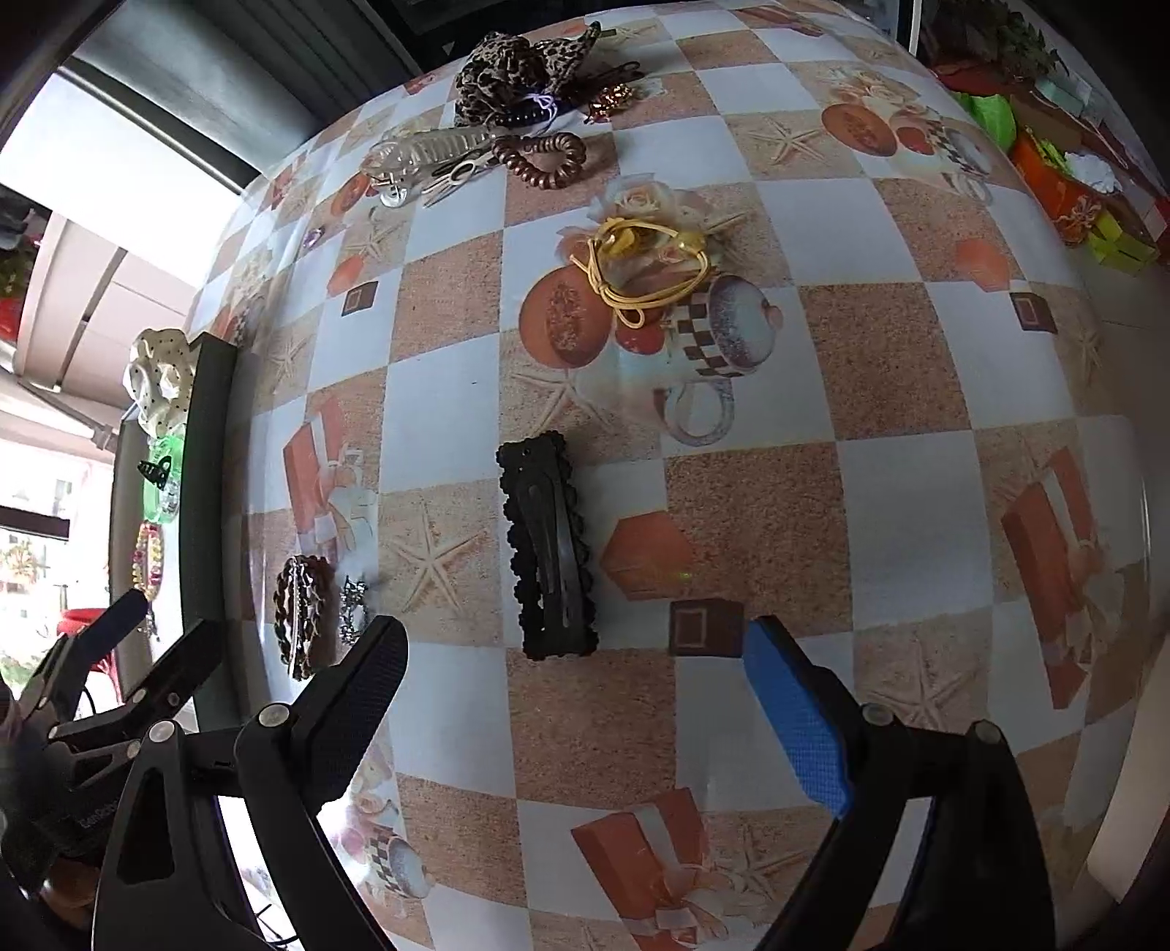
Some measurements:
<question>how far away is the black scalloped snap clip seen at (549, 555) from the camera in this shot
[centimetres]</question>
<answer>Roughly 15.8 cm from the viewpoint.</answer>
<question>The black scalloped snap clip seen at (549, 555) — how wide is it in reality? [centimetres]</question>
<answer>It's about 2.6 cm across.</answer>
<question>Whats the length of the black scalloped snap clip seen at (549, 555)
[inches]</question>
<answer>3.1 in, roughly.</answer>
